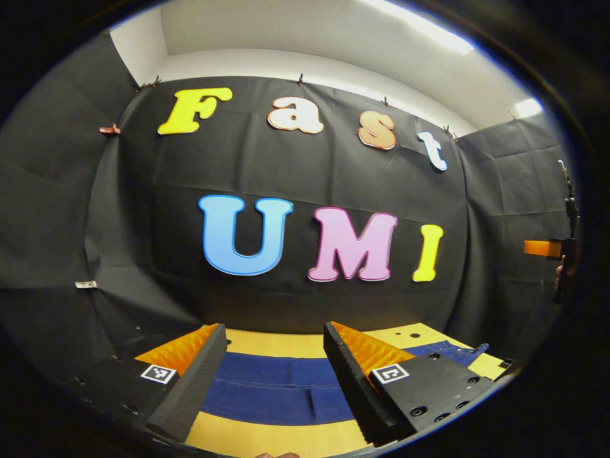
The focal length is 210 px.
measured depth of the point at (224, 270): 66.5 centimetres
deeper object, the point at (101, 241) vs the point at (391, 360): the point at (101, 241)
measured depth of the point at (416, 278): 80.8 centimetres
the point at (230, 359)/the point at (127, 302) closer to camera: the point at (230, 359)
